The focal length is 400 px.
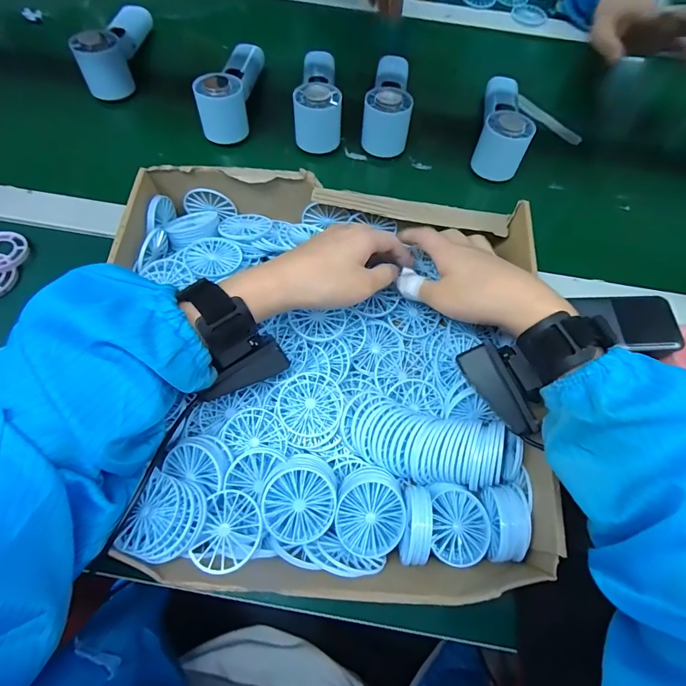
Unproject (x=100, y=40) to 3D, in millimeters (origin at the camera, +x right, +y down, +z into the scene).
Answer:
(-293, -365, 478)

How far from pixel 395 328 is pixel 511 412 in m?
0.13

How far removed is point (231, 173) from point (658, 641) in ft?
1.46

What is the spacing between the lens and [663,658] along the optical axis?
209 millimetres

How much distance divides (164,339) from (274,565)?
16.5cm

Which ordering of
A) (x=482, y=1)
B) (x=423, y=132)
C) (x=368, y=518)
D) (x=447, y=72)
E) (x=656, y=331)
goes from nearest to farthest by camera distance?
(x=368, y=518) < (x=656, y=331) < (x=482, y=1) < (x=447, y=72) < (x=423, y=132)

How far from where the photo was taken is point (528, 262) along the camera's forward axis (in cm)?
33.1

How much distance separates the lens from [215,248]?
1.219ft

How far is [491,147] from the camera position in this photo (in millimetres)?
453

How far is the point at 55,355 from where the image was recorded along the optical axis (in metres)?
0.22

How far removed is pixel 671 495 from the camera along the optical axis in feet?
0.65

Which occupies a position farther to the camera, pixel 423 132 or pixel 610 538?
pixel 423 132

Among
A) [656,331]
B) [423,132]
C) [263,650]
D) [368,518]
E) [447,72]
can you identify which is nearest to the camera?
[368,518]

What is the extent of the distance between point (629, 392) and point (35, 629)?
336 millimetres

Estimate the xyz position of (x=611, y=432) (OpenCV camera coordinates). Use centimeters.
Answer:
(15.4, 5.1, 22.6)

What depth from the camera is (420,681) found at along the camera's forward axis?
379 millimetres

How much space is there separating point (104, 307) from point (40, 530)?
12.0cm

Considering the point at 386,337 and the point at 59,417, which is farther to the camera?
the point at 386,337

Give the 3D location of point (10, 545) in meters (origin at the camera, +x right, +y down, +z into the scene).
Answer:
(-0.160, 0.098, 0.191)

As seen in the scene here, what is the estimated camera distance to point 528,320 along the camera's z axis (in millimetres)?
262

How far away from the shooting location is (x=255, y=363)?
0.974 ft

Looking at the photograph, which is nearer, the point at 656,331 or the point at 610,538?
the point at 610,538

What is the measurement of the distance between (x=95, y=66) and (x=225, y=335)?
17.27 inches
